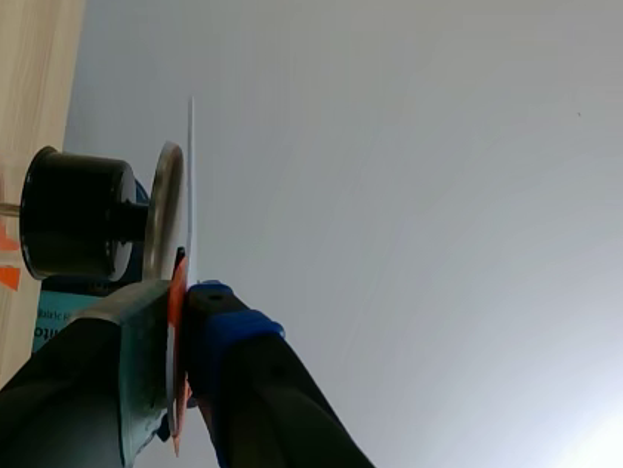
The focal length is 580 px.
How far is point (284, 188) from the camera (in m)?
0.98
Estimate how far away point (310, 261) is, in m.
1.06
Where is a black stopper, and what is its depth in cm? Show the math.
Position in the image: (83, 218)
Edges: (77, 275), (89, 157)
Size in the image = √((89 − 77)² + (275 − 157)²) = 119 px
True size ≈ 3.5 cm
Distance = focal length × true size ÷ size in the image = 580 × 3.5 ÷ 119 = 17.1 cm
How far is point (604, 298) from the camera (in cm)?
108.7
